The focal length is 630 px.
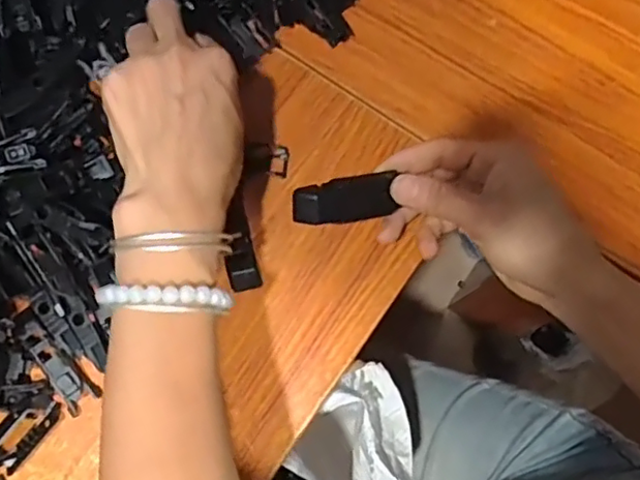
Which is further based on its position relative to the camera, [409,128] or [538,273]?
[409,128]

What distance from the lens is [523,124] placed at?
395 millimetres

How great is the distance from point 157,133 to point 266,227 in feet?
0.34

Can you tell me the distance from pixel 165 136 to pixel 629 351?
0.27m

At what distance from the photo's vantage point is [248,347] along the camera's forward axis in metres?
0.37

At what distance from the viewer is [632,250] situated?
1.246 feet

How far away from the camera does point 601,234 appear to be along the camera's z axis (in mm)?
385

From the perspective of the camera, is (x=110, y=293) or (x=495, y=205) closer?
(x=110, y=293)

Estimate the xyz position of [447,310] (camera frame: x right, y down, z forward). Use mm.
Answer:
(193, 108, 947)

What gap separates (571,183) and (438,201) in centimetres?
11.4

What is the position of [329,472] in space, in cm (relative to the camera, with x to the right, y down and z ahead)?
(0.8, 19.9, 53.0)

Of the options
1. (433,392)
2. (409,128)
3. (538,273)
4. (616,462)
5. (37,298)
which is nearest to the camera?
(538,273)

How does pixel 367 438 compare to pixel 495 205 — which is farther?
pixel 367 438

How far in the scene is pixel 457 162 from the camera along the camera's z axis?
34.2 cm

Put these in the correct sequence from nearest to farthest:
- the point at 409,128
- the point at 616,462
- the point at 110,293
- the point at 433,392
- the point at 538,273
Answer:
1. the point at 110,293
2. the point at 538,273
3. the point at 409,128
4. the point at 616,462
5. the point at 433,392

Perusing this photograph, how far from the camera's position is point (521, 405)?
48.4 cm

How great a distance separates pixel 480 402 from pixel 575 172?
19.9 centimetres

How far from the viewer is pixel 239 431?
1.191 feet

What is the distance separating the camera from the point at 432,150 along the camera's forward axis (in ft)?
1.13

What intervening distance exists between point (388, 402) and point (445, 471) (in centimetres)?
8.3

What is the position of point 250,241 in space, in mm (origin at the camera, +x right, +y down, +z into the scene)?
(-42, 1, 384)

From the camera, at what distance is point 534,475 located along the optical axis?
1.472 ft

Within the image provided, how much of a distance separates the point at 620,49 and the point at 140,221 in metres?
0.32
